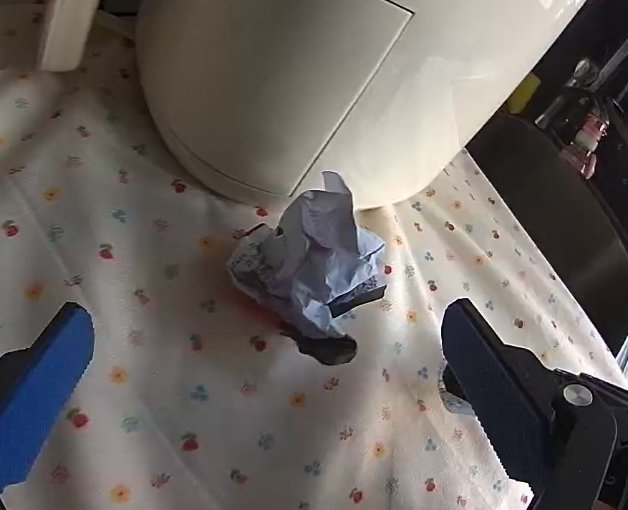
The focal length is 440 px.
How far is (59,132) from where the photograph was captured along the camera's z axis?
18.8cm

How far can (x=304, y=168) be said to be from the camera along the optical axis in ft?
0.659

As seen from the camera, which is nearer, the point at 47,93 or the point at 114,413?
the point at 114,413

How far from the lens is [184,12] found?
169mm

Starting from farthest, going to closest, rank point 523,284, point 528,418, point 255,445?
point 523,284, point 255,445, point 528,418

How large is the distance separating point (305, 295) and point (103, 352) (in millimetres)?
85

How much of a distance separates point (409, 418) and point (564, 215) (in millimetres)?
502

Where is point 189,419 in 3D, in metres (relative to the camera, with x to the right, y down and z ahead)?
(-0.048, 0.068, 0.166)

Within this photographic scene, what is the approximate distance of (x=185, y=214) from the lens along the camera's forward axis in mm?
210

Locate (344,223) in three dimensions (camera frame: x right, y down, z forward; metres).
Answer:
(0.012, -0.012, 0.170)

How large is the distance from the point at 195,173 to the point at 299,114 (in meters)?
0.071

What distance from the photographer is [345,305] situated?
7.63 inches

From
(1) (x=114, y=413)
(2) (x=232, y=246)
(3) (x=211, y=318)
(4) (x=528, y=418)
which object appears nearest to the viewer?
(4) (x=528, y=418)

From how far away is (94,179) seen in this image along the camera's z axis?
18.8 cm

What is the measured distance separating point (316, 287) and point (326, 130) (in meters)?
0.066

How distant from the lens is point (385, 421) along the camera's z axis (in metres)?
0.207

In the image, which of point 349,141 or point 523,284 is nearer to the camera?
point 349,141

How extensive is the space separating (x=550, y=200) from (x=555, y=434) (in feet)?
1.992

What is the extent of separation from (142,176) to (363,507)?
0.630ft

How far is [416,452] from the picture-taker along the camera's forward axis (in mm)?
207

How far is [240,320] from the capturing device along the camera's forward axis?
200 millimetres

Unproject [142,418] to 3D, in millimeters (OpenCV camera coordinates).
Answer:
(-64, 66, 155)
